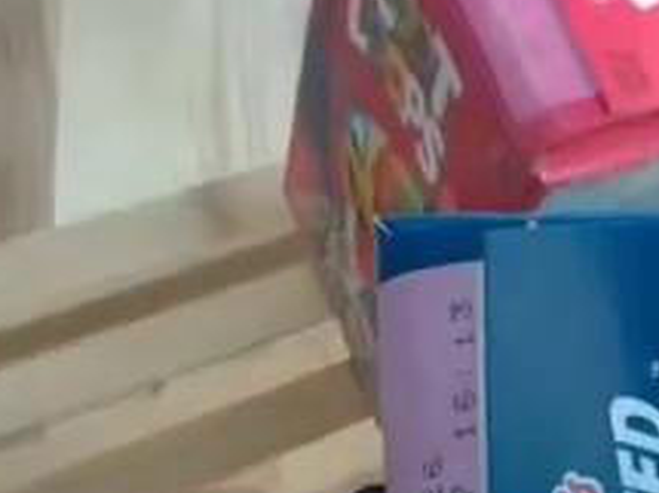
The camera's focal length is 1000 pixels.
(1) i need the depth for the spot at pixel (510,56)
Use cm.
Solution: About 13.7 cm.
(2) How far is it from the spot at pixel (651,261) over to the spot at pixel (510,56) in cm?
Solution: About 5.7 cm.
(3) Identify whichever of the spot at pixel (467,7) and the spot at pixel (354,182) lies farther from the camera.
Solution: The spot at pixel (354,182).
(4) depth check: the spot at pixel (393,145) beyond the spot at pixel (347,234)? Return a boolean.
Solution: False
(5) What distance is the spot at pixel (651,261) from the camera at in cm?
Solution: About 8.7 cm.
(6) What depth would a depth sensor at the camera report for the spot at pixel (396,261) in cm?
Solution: About 9.7 cm.
